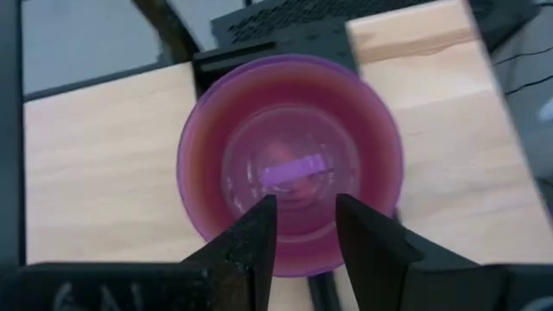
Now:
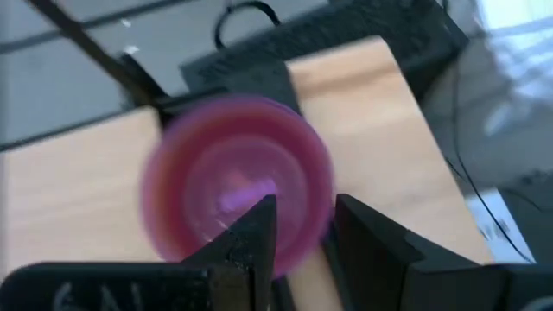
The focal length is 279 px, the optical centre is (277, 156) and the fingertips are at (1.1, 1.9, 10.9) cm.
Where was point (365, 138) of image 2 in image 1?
[430, 114]
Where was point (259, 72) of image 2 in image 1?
[315, 30]
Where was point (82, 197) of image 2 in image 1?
[113, 157]
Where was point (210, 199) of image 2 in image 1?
[251, 173]
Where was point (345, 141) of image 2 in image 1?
[406, 114]
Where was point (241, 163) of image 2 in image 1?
[287, 134]
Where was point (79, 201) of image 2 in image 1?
[109, 162]
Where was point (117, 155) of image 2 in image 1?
[150, 114]
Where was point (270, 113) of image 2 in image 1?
[325, 77]
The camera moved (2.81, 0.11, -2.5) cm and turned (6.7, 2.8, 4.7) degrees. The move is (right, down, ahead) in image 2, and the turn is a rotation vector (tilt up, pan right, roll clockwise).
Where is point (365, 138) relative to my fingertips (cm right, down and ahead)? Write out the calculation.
In image 1: (430, 114)
Lens distortion: small
With the camera's turn undone = (430, 114) rotated by (-6.7, -2.8, -4.7) degrees = (408, 136)
Shift in x = 408 − 365 = 43 px
Pixels from centre = 408 − 277 = 131 px
Depth = (focal length × move right − pixels from centre × move ahead) / shift = (279 × 2.81 − 131 × (-2.5)) / 43 = (783.99 − (-327.5)) / 43 = 1111.49 / 43 = 25.8 cm
Right of the camera = (x − centre x) × depth / focal length = (365 − 277) × 25.8 / 279 = 8.1 cm
Down from the camera = (y − centre y) × depth / focal length = (138 − 156) × 25.8 / 279 = -1.7 cm
Offset = (right, down, depth) − fingertips = (8.1, -1.7, 25.8) − (1.1, 1.9, 10.9) = (7.0, -3.6, 14.9) cm
Is that point where the fingertips would close? no
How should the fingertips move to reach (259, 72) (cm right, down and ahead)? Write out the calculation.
In image 1: (315, 30)
Lens distortion: small
With the camera's turn undone = (315, 30) rotated by (-6.7, -2.8, -4.7) degrees = (291, 66)
Shift in x = 291 − 259 = 32 px
Pixels from centre = 291 − 277 = 14 px
Depth = (focal length × move right − pixels from centre × move ahead) / shift = (279 × 2.81 − 14 × (-2.5)) / 32 = (783.99 − (-35)) / 32 = 818.99 / 32 = 25.6 cm
Right of the camera = (x − centre x) × depth / focal length = (259 − 277) × 25.6 / 279 = -1.7 cm
Down from the camera = (y − centre y) × depth / focal length = (72 − 156) × 25.6 / 279 = -7.7 cm
Offset = (right, down, depth) − fingertips = (-1.7, -7.7, 25.6) − (1.1, 1.9, 10.9) = (-2.8, -9.6, 14.7) cm
Is that point where the fingertips would close? no
